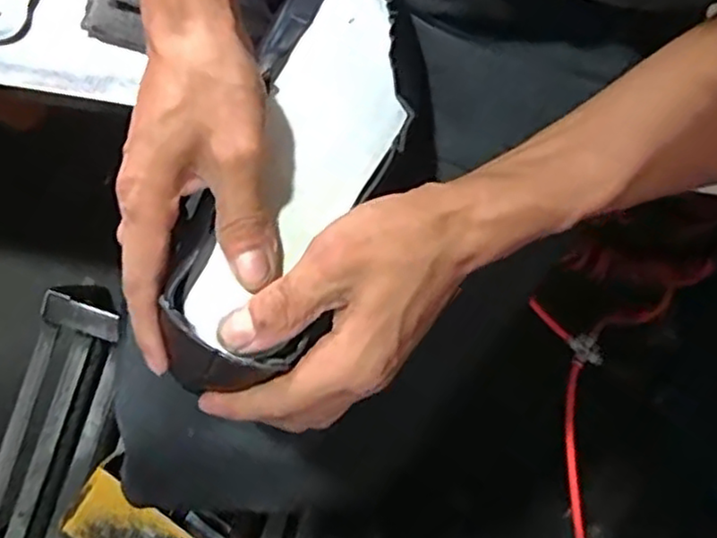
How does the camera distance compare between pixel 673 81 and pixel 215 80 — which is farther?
pixel 673 81

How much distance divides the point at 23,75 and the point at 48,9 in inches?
2.54

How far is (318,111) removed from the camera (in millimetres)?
403

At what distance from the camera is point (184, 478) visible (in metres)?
0.571

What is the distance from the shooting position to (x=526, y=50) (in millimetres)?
431

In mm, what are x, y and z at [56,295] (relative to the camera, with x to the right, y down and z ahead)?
(-459, 41, 998)

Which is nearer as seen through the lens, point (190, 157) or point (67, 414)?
point (190, 157)

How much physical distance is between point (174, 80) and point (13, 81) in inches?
14.12

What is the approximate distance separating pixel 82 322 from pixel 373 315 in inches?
31.98

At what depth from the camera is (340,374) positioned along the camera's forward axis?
11.99 inches

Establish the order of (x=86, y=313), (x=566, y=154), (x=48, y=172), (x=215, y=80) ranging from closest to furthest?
(x=215, y=80) → (x=566, y=154) → (x=86, y=313) → (x=48, y=172)

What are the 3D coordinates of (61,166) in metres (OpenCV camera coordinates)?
(-0.629, -0.217, 1.368)

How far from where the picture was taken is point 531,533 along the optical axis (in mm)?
1393

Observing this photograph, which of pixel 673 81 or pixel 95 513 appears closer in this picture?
pixel 673 81

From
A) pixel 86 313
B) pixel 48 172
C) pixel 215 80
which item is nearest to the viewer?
pixel 215 80

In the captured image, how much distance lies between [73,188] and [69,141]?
0.100 metres

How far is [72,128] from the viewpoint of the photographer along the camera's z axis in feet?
4.520

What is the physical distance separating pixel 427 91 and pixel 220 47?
17.6cm

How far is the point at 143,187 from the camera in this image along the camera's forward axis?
304 mm

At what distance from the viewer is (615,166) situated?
12.93 inches

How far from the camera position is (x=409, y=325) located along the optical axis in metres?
0.310

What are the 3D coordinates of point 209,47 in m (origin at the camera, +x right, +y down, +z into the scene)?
(-0.067, -0.100, 0.296)
